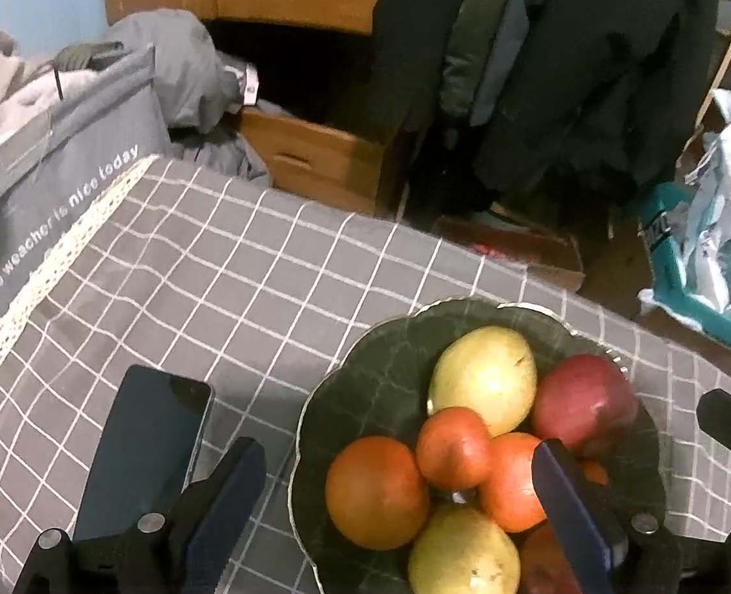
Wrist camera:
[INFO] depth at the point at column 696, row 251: 0.433 m
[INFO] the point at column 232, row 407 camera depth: 0.262 m
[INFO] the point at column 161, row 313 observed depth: 0.290 m
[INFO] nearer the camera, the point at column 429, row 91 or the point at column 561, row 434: The point at column 561, row 434
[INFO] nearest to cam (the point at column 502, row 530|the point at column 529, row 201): The point at column 502, row 530
